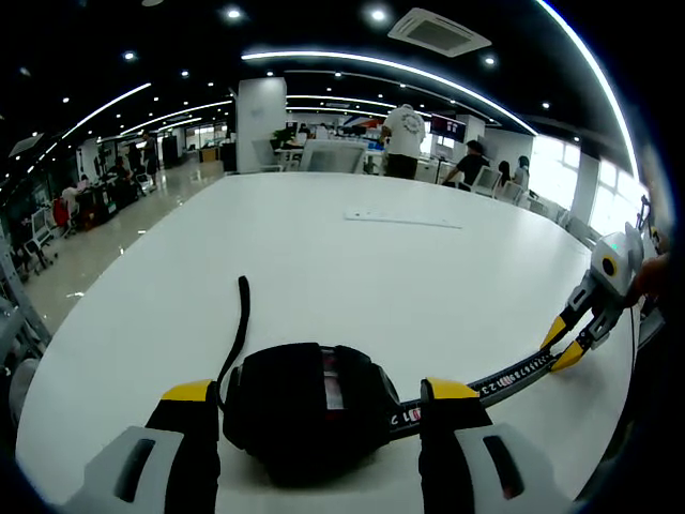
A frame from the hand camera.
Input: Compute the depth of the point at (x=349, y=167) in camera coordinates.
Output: 1.3 metres
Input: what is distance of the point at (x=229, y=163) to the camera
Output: 4.5 metres
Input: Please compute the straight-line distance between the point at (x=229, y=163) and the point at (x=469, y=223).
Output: 5.5 metres
